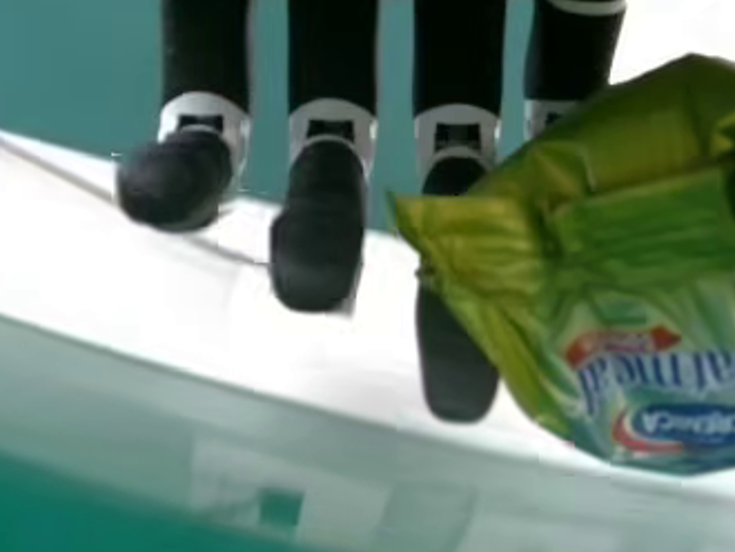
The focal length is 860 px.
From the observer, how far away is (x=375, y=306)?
43.5 cm

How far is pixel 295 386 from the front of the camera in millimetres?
404

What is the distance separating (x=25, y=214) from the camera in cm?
42.8

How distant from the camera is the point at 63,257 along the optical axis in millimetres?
418

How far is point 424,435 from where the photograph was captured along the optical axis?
1.341 feet

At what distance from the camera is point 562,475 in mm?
401

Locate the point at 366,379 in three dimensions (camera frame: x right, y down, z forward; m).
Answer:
(-0.001, 0.050, 0.411)

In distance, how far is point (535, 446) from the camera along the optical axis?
0.418 m

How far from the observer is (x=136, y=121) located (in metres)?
0.470

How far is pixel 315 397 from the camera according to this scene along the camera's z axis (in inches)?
15.89
